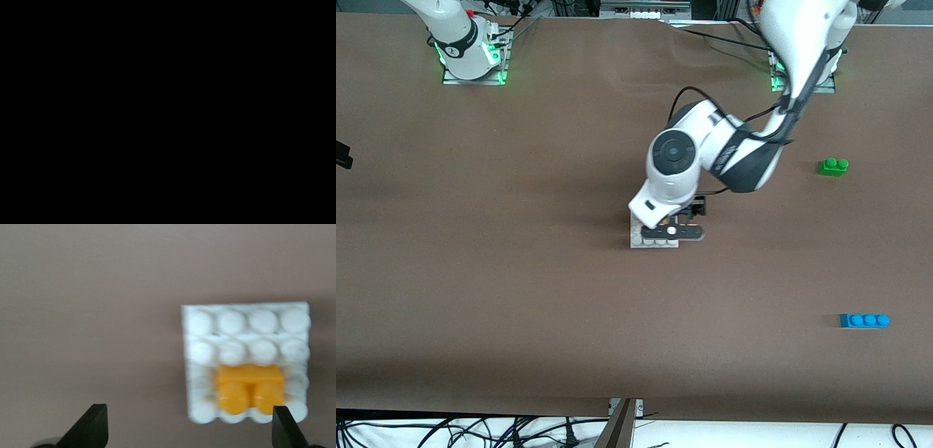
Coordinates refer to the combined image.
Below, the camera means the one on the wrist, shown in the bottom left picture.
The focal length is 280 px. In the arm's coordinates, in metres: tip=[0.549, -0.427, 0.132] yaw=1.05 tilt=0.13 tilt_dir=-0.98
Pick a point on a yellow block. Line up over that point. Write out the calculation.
Yellow block: at (249, 387)
Going straight down, the gripper lands at: (205, 342)
Error right in the picture ≈ 0.042 m
Error up in the picture ≈ -0.035 m
Picture right, in the arm's axes = (cos(yaw), sin(yaw)) = (cos(1.05), sin(1.05)) = (0.498, 0.867)
Picture up, in the arm's axes = (-sin(yaw), cos(yaw)) = (-0.867, 0.498)
Move = error right · picture right + error up · picture up = 0.042 · (0.498, 0.867) + (-0.035) · (-0.867, 0.498) = (0.051, 0.019) m
Target = tip + move = (0.549, -0.427) + (0.051, 0.019) = (0.600, -0.408) m
Distance to move = √(0.051² + 0.019²) = 0.054 m
Lined up before moving (within 0.02 m)? 0.054 ≥ 0.02, so no
